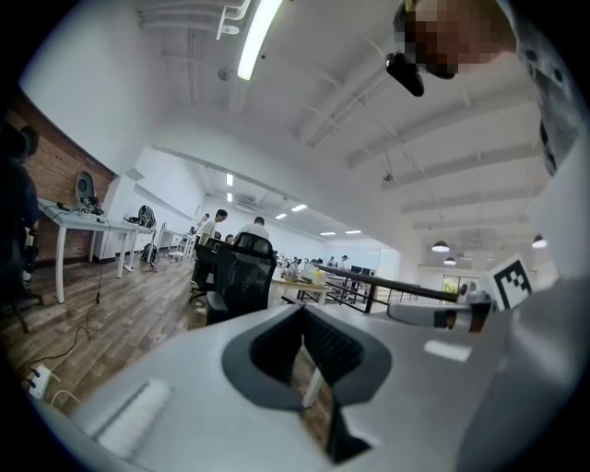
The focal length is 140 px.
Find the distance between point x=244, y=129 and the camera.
It's about 212.2 centimeters away.
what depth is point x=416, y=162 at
Roughly 242.4 centimeters from the viewpoint.
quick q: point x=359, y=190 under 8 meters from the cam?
yes
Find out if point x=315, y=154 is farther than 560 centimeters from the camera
no
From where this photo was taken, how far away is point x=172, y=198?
Approximately 315.6 centimeters.
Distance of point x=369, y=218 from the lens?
Roughly 373.6 centimeters.
